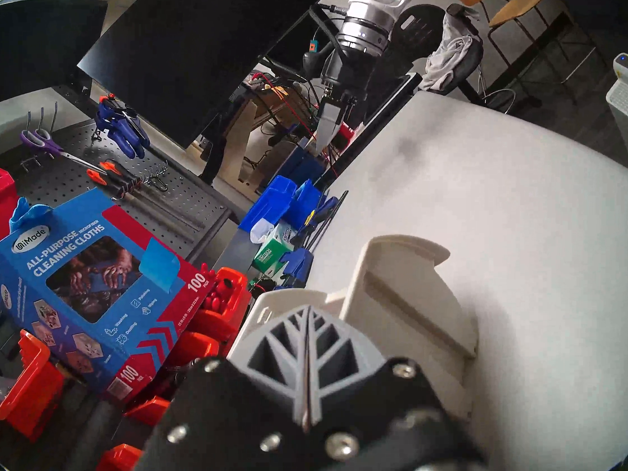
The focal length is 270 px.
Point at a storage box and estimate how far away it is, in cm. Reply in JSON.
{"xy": [276, 244], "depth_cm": 73.3}
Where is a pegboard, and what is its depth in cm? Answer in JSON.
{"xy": [51, 182], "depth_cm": 51.5}
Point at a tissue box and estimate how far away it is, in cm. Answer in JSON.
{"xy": [113, 333], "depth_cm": 27.8}
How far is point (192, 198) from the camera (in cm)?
80.3
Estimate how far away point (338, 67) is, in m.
0.397
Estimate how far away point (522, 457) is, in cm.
11.1
